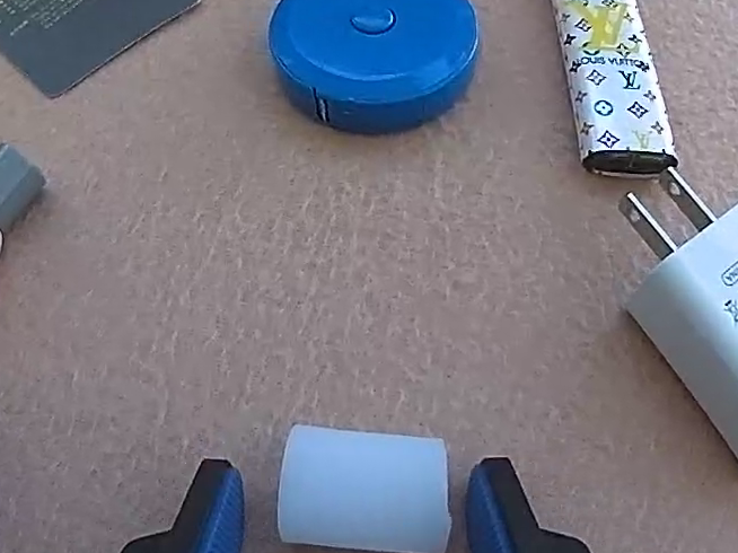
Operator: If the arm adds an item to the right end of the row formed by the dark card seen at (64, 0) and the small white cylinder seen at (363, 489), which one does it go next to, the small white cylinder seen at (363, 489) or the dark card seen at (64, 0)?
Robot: the small white cylinder
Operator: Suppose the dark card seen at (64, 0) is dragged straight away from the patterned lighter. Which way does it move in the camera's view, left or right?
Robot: left
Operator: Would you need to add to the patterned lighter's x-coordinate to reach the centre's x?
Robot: no
